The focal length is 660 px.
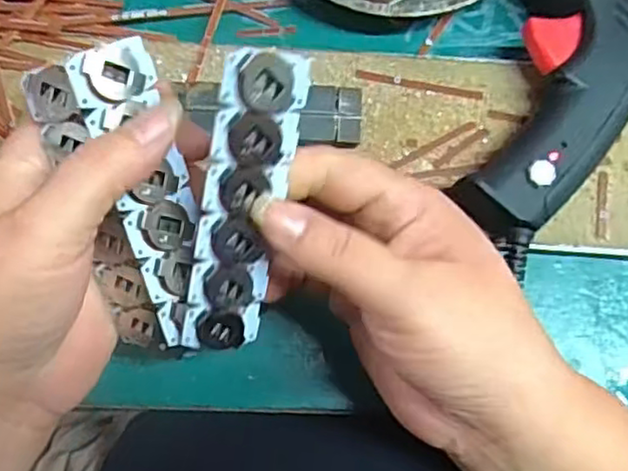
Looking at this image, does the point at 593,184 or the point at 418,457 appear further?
the point at 593,184

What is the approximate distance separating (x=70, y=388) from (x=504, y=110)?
0.744ft

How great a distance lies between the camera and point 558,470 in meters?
0.230

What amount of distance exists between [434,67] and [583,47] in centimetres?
6.2

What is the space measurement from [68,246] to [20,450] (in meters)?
0.081

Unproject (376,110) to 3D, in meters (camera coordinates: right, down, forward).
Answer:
(0.028, -0.058, 0.317)

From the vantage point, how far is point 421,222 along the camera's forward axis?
0.232 meters

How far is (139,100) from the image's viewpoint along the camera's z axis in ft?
0.717

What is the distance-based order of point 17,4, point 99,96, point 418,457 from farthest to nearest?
point 17,4, point 418,457, point 99,96

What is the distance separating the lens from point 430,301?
209mm

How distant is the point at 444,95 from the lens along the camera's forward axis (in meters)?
0.321

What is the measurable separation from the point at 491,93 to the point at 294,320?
140 mm

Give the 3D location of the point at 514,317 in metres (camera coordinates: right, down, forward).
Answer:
(0.064, 0.027, 0.222)

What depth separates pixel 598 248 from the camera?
31.0 centimetres

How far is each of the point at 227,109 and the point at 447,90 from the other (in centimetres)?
14.8

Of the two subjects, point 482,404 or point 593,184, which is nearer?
point 482,404

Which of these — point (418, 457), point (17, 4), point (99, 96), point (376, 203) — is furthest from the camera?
point (17, 4)

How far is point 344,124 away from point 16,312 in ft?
0.528

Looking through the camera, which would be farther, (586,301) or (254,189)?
(586,301)

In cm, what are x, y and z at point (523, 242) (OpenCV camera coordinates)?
(8.7, 0.3, 29.0)

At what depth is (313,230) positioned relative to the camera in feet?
0.717

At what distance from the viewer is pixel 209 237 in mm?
224

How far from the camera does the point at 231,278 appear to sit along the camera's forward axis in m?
0.233
